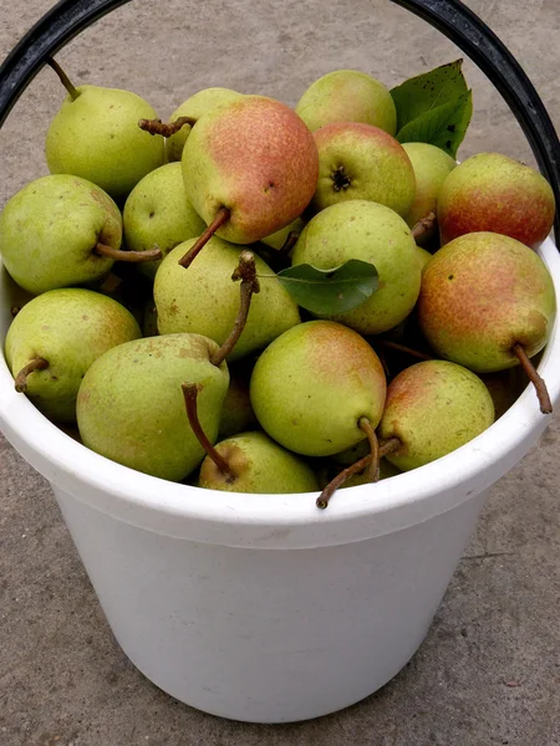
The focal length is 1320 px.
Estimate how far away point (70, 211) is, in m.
0.630
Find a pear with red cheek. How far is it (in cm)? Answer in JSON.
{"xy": [488, 305], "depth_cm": 61.4}
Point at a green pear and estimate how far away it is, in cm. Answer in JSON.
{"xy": [152, 403], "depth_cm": 57.5}
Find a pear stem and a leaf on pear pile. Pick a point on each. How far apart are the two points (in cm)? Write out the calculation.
Pear stem: at (244, 303), depth ≈ 57.0 cm
Leaf on pear pile: at (330, 286), depth ≈ 59.2 cm
Difference across the image ≈ 3.9 cm
Depth difference = 59.2 - 57.0 = 2.2 cm
Straight-line distance = √(difference across the image² + depth difference²) = √(3.9² + 2.2²) = 4.5 cm
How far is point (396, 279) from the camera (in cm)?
60.5
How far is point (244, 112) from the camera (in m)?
0.620
